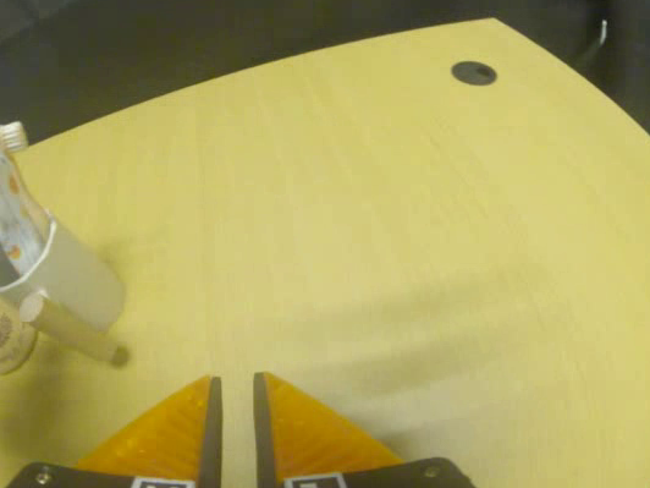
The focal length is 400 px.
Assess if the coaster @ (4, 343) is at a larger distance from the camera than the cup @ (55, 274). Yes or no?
Yes

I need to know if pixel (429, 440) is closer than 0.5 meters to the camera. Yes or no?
Yes

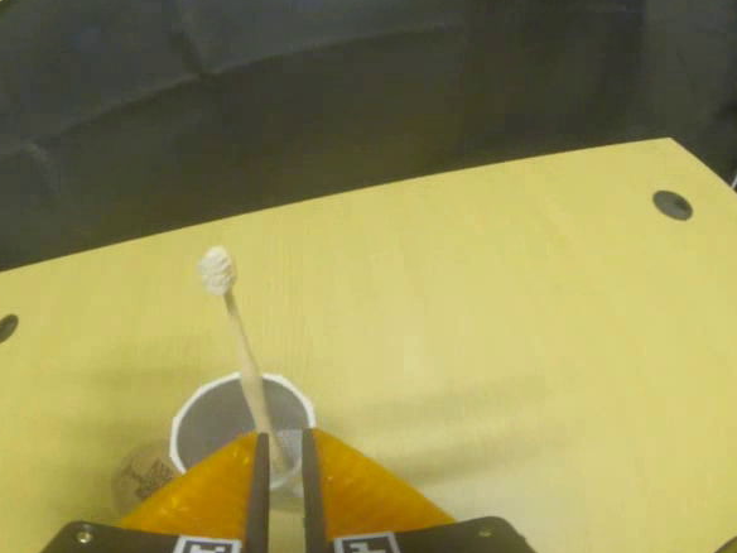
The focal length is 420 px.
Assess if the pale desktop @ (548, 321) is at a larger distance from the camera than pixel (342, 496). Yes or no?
Yes

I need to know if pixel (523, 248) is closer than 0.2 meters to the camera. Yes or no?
No

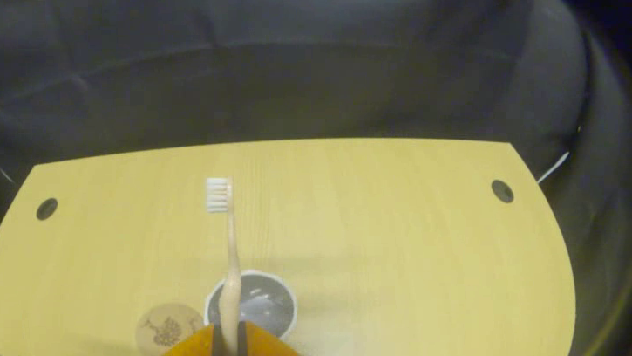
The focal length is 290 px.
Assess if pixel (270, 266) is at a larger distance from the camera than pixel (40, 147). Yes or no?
No

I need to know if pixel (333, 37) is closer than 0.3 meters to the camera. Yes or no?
No

